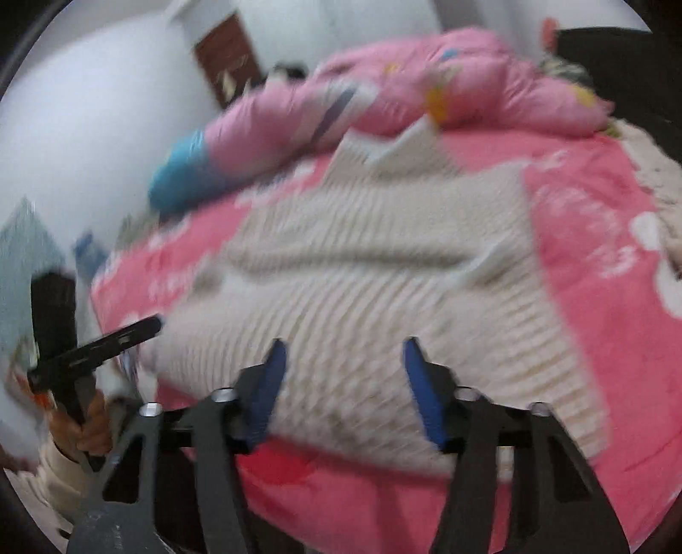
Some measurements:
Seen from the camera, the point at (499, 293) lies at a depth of 188 millimeters.
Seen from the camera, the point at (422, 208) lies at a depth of 278 millimeters.
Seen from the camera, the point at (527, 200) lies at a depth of 241 millimeters.
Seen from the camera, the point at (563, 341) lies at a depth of 142 millimeters.
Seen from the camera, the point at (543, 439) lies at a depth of 49 millimeters.
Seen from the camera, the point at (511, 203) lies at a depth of 242 millimeters.
